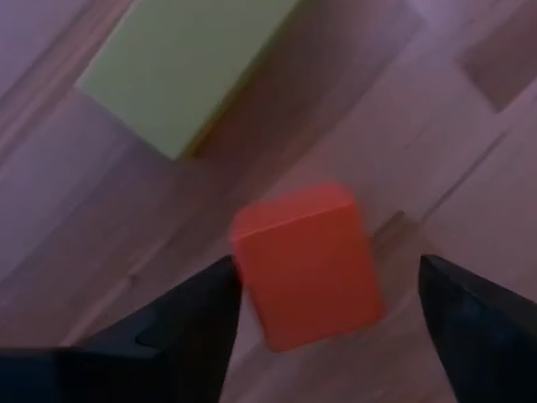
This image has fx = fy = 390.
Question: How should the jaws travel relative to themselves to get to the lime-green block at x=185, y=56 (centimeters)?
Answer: 3.6 centimeters to the left, then 5.8 centimeters up, then 0.3 centimeters back.

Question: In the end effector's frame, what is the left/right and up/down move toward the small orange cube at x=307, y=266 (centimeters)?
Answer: 0.8 centimeters to the left, then 1.4 centimeters up.

